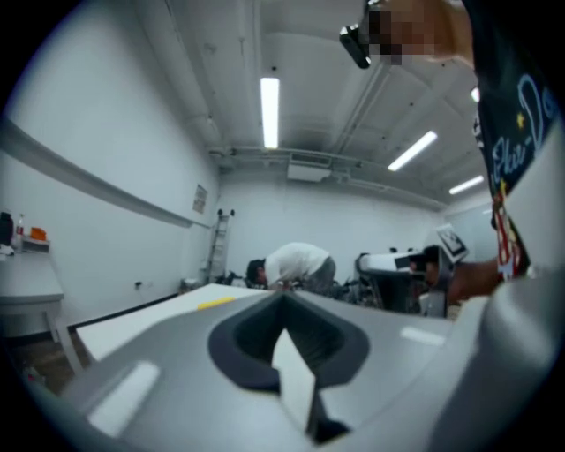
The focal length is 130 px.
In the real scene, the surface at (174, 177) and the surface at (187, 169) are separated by 1.3 feet, point to point.
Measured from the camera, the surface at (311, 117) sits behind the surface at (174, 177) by 1.6 feet.
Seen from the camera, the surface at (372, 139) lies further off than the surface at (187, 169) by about 2.1 feet.
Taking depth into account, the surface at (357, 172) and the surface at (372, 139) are 3.4 feet apart.
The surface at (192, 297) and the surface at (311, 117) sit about 10.5 feet from each other.
